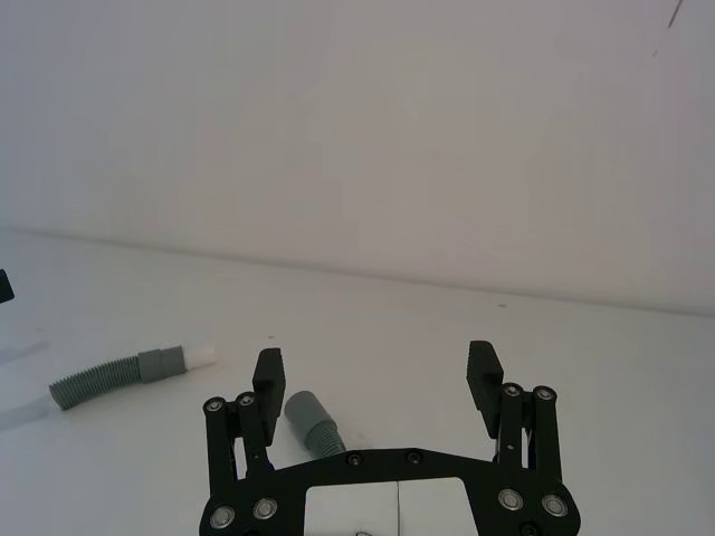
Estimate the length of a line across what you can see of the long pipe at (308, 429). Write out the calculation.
Actual span ≈ 3.0 cm
Edges: (296, 437), (330, 415)
Span in the image = √((330 - 296)² + (437 - 415)²) = 40 px
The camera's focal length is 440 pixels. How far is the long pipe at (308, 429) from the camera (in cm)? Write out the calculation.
Depth = focal length × actual span / span in the image = 440 × 3.0 / 40 = 33.0 cm
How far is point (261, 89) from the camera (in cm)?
51.3
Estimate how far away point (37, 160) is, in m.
0.627
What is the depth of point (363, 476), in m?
0.115
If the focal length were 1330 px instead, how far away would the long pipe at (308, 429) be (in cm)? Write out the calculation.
Depth = focal length × actual span / span in the image = 1330 × 3.0 / 40 = 99.8 cm
